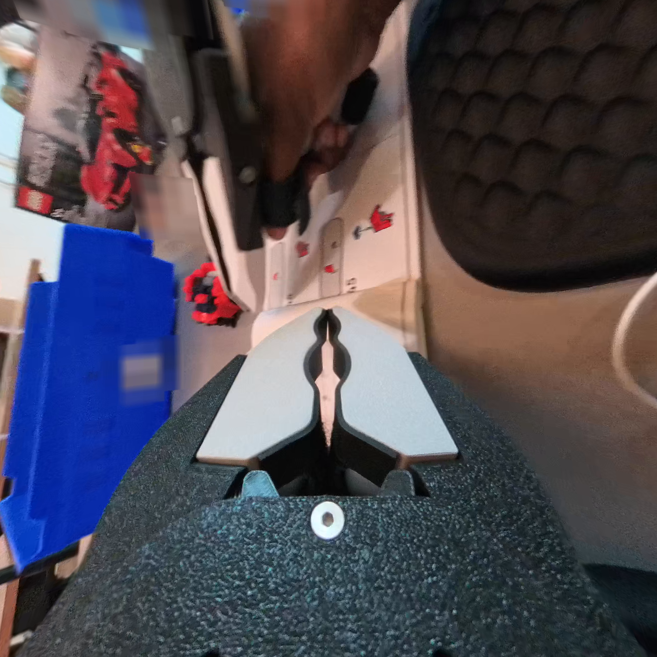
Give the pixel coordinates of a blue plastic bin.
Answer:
(92, 373)

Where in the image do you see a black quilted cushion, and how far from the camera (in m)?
(540, 135), 0.101 m

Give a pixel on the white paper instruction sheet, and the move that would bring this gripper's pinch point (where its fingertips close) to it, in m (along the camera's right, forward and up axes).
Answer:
(370, 263), offset (0.025, 0.017, 0.029)

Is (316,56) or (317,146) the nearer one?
(316,56)

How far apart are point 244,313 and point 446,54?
8.14 inches

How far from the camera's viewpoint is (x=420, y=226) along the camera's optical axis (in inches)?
5.78

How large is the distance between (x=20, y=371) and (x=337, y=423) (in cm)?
48.6

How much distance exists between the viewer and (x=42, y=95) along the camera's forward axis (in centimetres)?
35.3

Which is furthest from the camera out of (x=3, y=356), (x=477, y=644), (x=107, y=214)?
(x=3, y=356)

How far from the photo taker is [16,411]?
0.345m

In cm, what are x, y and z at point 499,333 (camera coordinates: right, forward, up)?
(7.3, 11.8, -0.2)

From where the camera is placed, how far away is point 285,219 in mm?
148

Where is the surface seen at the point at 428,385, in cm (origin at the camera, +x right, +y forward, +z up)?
(3.0, 8.3, -1.7)

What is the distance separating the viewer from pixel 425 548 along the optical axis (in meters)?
0.046

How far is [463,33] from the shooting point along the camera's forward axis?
124mm

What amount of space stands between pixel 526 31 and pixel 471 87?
2.2cm

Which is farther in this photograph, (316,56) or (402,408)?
(316,56)

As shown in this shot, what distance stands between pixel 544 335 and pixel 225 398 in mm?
119

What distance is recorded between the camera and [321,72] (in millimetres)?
119

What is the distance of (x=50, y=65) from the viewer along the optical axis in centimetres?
34.3
